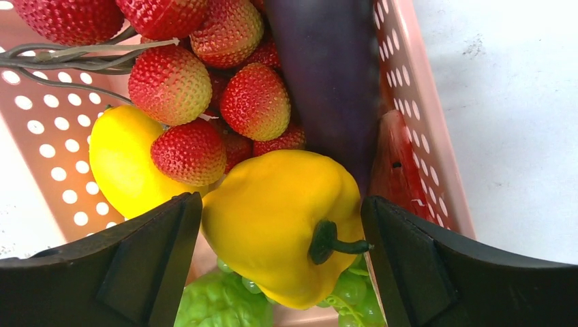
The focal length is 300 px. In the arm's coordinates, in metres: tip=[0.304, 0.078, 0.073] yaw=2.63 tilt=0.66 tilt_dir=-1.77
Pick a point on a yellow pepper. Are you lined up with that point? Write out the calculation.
Yellow pepper: pixel (281, 207)
Where the gripper would land if lowered vertically: (280, 199)
Offset right in the image ≈ 0.006 m
Offset up in the image ≈ 0.005 m, after correcting for the viewing angle (in raw pixels, the point is below the landing spot)
Image right, in the arm's axes = (cos(yaw), sin(yaw)) = (cos(2.63), sin(2.63)) = (-0.872, 0.490)
Image up, in the arm's axes = (-sin(yaw), cos(yaw)) = (-0.490, -0.872)
Move = offset right × image right + offset up × image up = 0.006 × (-0.872, 0.490) + 0.005 × (-0.490, -0.872) = (-0.008, -0.001) m
Goal = tip + move = (0.304, 0.078) + (-0.008, -0.001) = (0.296, 0.077) m
Distance to move = √((-0.008)² + (-0.001)²) = 0.008 m
Lined up (within 0.02 m)? 0.008 < 0.02, so yes
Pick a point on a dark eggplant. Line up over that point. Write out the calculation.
Dark eggplant: pixel (322, 28)
Where the gripper would land if lowered vertically: (280, 199)
Offset right in the image ≈ 0.019 m
Offset up in the image ≈ 0.078 m
Image right, in the arm's axes = (cos(yaw), sin(yaw)) = (cos(2.63), sin(2.63)) = (-0.872, 0.490)
Image up, in the arm's axes = (-sin(yaw), cos(yaw)) = (-0.490, -0.872)
Move = offset right × image right + offset up × image up = 0.019 × (-0.872, 0.490) + 0.078 × (-0.490, -0.872) = (-0.055, -0.059) m
Goal = tip + move = (0.304, 0.078) + (-0.055, -0.059) = (0.249, 0.019) m
Distance to move = √((-0.055)² + (-0.059)²) = 0.081 m
Lined up before the move (within 0.02 m)? 0.081 ≥ 0.02, so no
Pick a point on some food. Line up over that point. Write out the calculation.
Food: pixel (255, 105)
Where the gripper would land if lowered vertically: (280, 199)
Offset right in the image ≈ -0.013 m
Offset up in the image ≈ 0.046 m
Image right, in the arm's axes = (cos(yaw), sin(yaw)) = (cos(2.63), sin(2.63)) = (-0.872, 0.490)
Image up, in the arm's axes = (-sin(yaw), cos(yaw)) = (-0.490, -0.872)
Move = offset right × image right + offset up × image up = -0.013 × (-0.872, 0.490) + 0.046 × (-0.490, -0.872) = (-0.011, -0.046) m
Goal = tip + move = (0.304, 0.078) + (-0.011, -0.046) = (0.293, 0.032) m
Distance to move = √((-0.011)² + (-0.046)²) = 0.047 m
Lined up before the move (within 0.02 m)? 0.047 ≥ 0.02, so no
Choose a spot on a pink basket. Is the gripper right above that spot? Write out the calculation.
Pink basket: pixel (49, 114)
Where the gripper would land if lowered vertically: (280, 199)
Offset right in the image ≈ -0.148 m
Offset up in the image ≈ 0.039 m
Image right, in the arm's axes = (cos(yaw), sin(yaw)) = (cos(2.63), sin(2.63)) = (-0.872, 0.490)
Image up, in the arm's axes = (-sin(yaw), cos(yaw)) = (-0.490, -0.872)
Move = offset right × image right + offset up × image up = -0.148 × (-0.872, 0.490) + 0.039 × (-0.490, -0.872) = (0.110, -0.107) m
Goal = tip + move = (0.304, 0.078) + (0.110, -0.107) = (0.414, -0.029) m
Distance to move = √(0.110² + (-0.107)²) = 0.153 m
Lined up (within 0.02 m)? 0.153 ≥ 0.02, so no
